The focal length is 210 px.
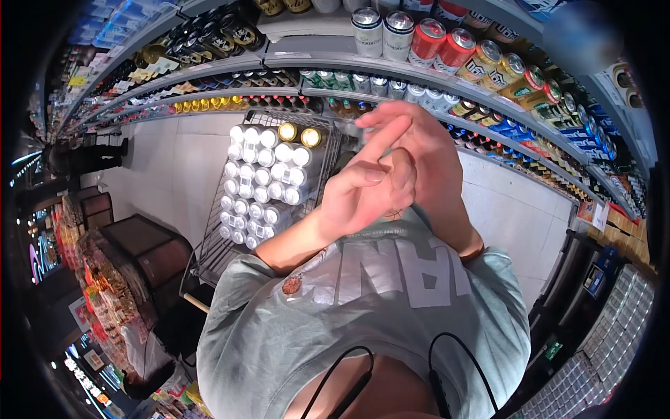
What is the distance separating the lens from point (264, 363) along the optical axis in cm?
17.1

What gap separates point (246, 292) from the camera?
0.276 m

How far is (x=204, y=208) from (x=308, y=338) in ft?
6.812

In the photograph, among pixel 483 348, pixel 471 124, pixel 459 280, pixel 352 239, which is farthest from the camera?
pixel 471 124

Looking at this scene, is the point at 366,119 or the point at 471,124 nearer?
the point at 366,119

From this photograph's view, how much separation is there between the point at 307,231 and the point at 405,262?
13.6cm

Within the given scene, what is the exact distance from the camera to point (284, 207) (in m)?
0.782

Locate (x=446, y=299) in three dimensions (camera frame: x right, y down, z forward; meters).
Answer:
(0.127, 0.095, 0.211)

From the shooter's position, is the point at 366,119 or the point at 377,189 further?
the point at 377,189

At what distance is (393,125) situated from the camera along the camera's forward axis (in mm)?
179

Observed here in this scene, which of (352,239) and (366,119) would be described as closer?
(366,119)

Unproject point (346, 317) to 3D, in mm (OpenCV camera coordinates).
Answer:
(10, 102, 201)

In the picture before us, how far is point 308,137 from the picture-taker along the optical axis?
0.645 metres

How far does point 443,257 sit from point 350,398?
211mm

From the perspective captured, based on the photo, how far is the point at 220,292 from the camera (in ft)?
0.950

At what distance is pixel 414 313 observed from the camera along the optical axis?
0.199 m

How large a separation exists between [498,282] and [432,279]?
0.148m

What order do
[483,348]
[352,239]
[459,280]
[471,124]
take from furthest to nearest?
1. [471,124]
2. [352,239]
3. [459,280]
4. [483,348]

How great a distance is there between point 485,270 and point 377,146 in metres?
0.273

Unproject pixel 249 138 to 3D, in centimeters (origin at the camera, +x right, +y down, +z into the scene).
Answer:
(-29.6, -26.5, 64.7)

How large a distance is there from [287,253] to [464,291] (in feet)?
0.853

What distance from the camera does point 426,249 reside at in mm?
280

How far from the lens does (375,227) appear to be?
0.352m
